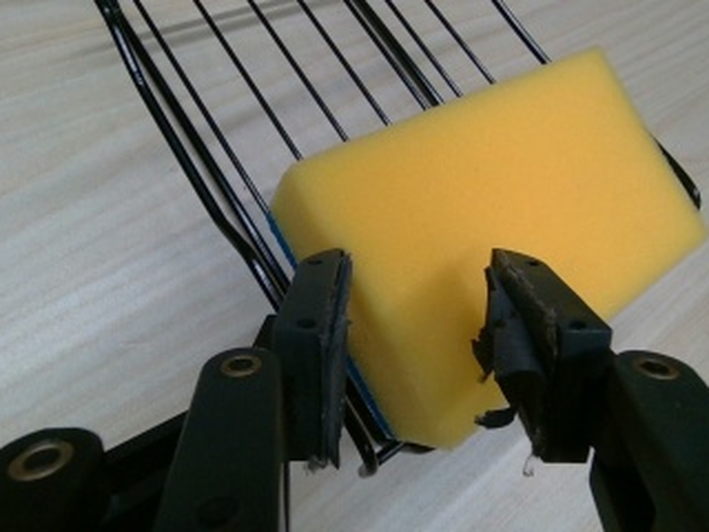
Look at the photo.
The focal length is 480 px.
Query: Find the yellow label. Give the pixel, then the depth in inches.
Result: yellow label not visible
